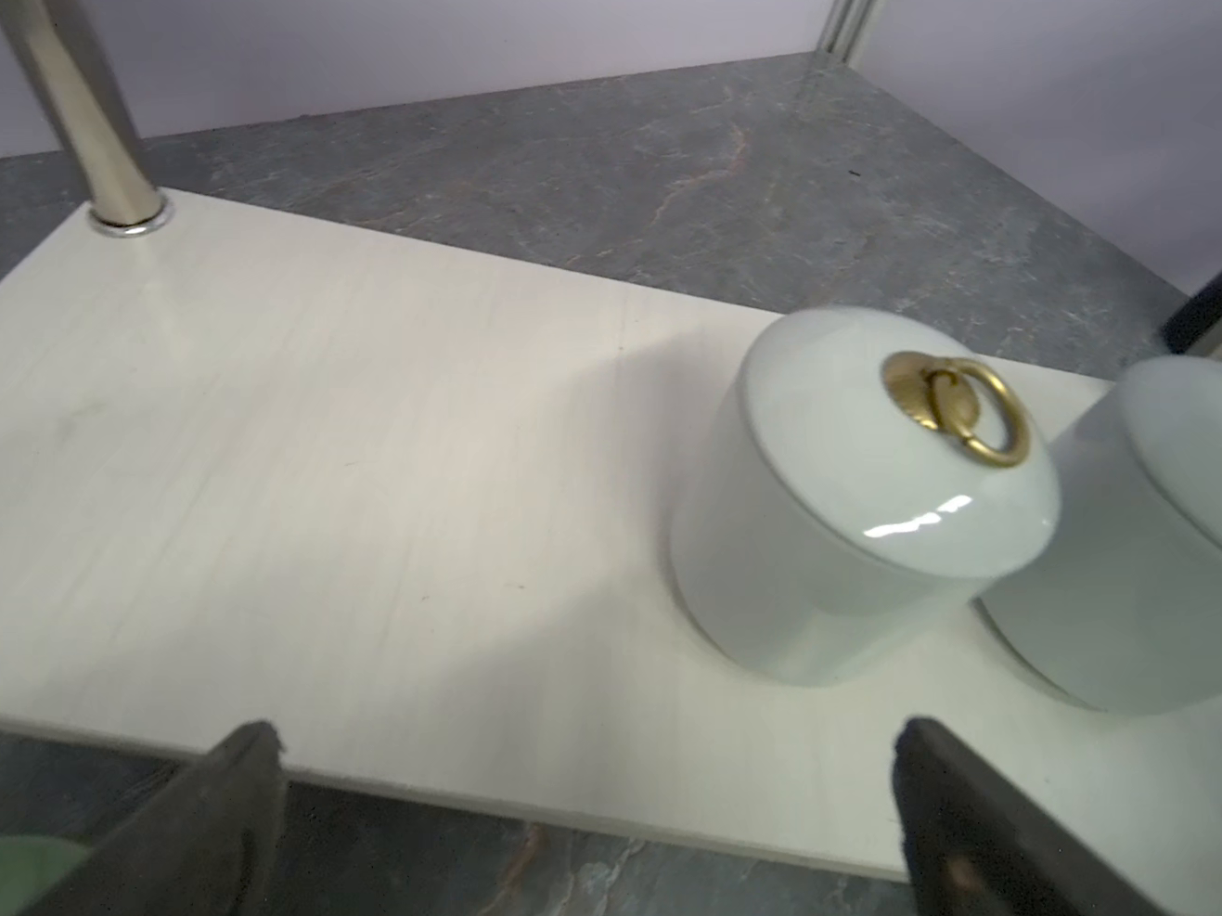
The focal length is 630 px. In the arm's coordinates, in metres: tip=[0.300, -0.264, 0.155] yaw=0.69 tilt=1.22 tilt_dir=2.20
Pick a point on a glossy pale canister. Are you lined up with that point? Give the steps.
Glossy pale canister: pixel (867, 500)
Where the gripper would land, going straight down: (508, 890)
Offset right in the image ~ 0.059 m
Offset up in the image ~ 0.045 m
Image right, in the arm's axes = (cos(yaw), sin(yaw)) = (cos(0.69), sin(0.69)) = (0.771, 0.637)
Image up, in the arm's axes = (-sin(yaw), cos(yaw)) = (-0.637, 0.771)
Move = offset right * image right + offset up * image up = 0.059 * (0.771, 0.637) + 0.045 * (-0.637, 0.771) = (0.017, 0.072) m
Target = tip + move = (0.300, -0.264) + (0.017, 0.072) = (0.317, -0.192) m
Length of the move = sqrt(0.017**2 + 0.072**2) = 0.074 m
Lined up (within 0.02 m)? 0.074 >= 0.02, so no
